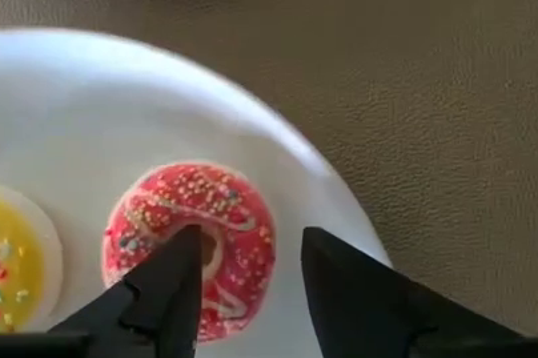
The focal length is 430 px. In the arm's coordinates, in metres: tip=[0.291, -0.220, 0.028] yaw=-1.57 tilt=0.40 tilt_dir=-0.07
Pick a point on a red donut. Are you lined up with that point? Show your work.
Red donut: pixel (247, 250)
Going straight down, the gripper lands at: (258, 247)
Error right in the image ≈ -0.003 m
Error up in the image ≈ -0.001 m
Image right, in the arm's axes = (cos(yaw), sin(yaw)) = (cos(-1.57), sin(-1.57)) = (0.001, -1.000)
Image up, in the arm's axes = (-sin(yaw), cos(yaw)) = (1.000, 0.001)
Move = error right × image right + error up × image up = -0.003 × (0.001, -1.000) + (-0.001) × (1.000, 0.001) = (-0.001, 0.003) m
Goal = tip + move = (0.291, -0.220) + (-0.001, 0.003) = (0.290, -0.217) m
Distance to move = √((-0.001)² + 0.003²) = 0.003 m
Lined up (within 0.02 m)? 0.003 < 0.02, so yes
